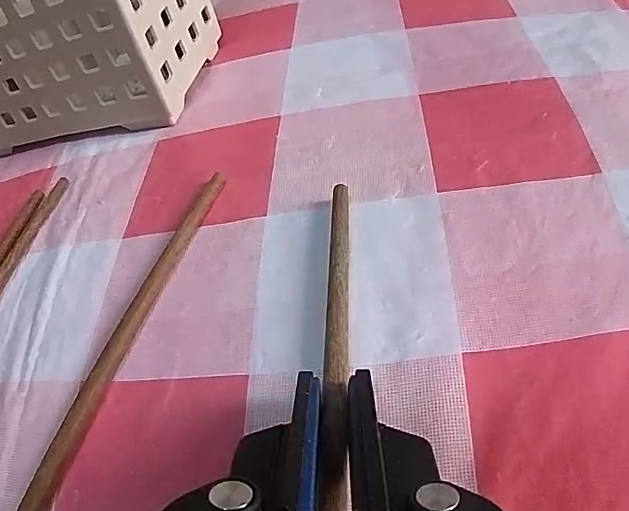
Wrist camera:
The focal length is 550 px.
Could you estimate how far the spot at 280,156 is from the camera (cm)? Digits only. 20.0
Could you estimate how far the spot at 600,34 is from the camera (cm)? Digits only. 21.0
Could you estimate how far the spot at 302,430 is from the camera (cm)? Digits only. 9.4
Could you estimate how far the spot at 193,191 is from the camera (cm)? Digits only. 20.0
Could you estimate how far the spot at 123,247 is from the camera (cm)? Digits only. 18.9
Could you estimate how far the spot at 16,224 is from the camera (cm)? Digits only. 21.3
